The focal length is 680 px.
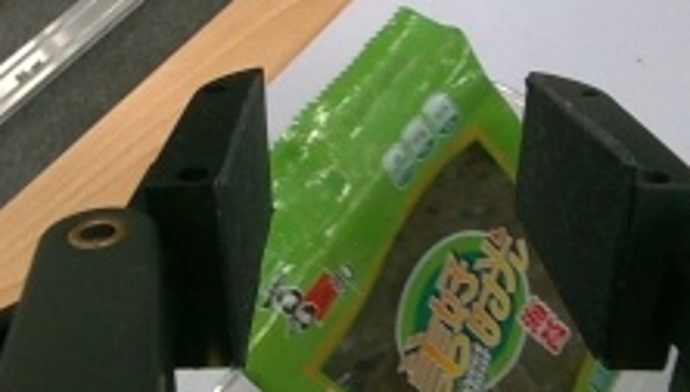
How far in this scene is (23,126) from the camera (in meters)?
1.08

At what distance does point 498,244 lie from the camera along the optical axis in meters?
0.20

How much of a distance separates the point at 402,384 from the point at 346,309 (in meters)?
0.03

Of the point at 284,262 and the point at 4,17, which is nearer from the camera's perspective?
the point at 284,262

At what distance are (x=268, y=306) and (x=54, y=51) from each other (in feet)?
3.64

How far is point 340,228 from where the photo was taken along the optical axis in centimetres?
17.4

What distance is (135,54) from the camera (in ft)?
3.69

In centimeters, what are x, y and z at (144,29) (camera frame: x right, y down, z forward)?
(-34.6, -28.8, 114.4)

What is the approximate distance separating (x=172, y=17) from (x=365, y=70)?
1.05 metres

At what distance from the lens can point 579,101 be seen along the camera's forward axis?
0.328ft

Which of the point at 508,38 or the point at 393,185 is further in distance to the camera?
the point at 508,38

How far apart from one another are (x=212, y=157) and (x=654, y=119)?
26.7 centimetres

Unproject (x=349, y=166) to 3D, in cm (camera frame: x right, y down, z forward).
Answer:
(0.1, -0.8, 17.9)

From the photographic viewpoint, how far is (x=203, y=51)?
0.35m

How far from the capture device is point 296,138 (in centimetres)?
18.4

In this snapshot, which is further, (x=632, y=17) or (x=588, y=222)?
(x=632, y=17)

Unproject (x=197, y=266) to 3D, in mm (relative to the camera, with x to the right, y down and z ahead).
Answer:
(-18, 8, 83)

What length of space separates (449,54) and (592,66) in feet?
0.51

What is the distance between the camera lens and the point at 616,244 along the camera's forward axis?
0.273 feet

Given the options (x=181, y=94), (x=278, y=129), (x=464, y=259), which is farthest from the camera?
(x=181, y=94)

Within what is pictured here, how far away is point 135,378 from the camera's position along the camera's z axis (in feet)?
0.19

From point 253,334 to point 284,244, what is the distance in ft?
0.08

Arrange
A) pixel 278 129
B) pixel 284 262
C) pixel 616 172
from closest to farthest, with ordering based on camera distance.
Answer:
pixel 616 172 < pixel 284 262 < pixel 278 129
